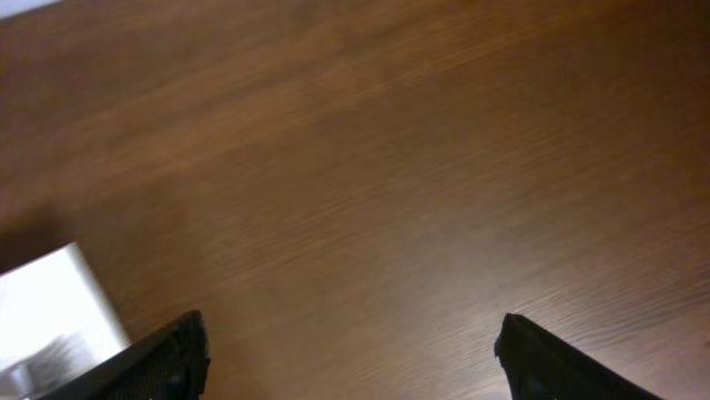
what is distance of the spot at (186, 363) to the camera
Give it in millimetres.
84
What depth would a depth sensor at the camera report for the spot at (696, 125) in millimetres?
321
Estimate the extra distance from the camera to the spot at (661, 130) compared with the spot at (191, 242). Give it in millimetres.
44
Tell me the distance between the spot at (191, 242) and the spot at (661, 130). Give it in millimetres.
411
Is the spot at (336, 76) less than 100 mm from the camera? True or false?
false
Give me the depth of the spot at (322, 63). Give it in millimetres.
286
